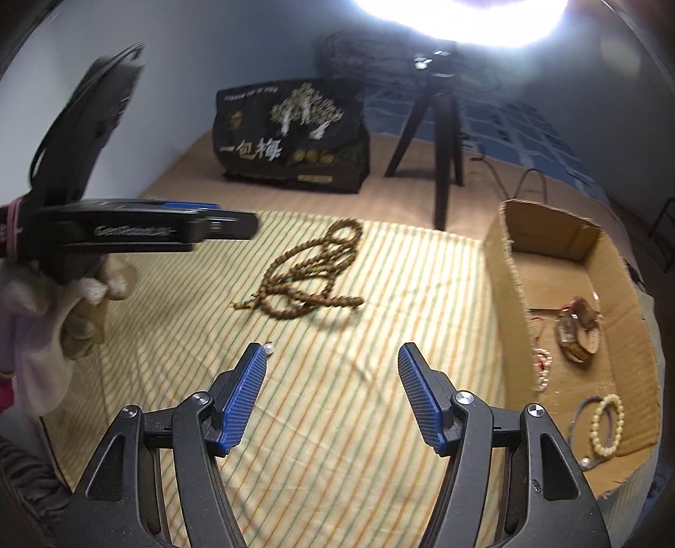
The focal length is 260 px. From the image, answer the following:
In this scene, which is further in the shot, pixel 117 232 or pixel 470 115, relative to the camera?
pixel 470 115

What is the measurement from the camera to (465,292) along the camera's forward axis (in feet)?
0.71

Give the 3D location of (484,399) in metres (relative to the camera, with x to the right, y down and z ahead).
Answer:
(0.116, 0.091, 0.158)

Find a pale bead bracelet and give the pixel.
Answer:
[608, 426]

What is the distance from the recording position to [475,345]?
7.30 inches

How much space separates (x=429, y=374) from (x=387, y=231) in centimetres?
20.4

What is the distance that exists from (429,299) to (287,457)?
0.17m

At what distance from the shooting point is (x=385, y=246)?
0.26m

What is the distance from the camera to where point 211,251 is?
0.28 m

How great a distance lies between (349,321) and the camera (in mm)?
213

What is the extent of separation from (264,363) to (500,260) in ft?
0.63

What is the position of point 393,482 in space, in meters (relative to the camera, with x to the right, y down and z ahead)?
(0.042, 0.138, 0.134)

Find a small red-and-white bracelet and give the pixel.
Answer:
[541,366]

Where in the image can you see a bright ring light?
(464,21)

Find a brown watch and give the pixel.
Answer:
(578, 332)

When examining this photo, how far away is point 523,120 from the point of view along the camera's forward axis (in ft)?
2.03

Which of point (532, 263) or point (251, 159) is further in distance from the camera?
point (251, 159)

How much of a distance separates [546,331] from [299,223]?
0.937 ft

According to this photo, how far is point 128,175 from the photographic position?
0.38 meters

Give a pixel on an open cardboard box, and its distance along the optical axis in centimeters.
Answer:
(511, 274), 15.6 centimeters

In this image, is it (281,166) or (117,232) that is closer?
(117,232)

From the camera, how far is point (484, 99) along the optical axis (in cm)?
68.4
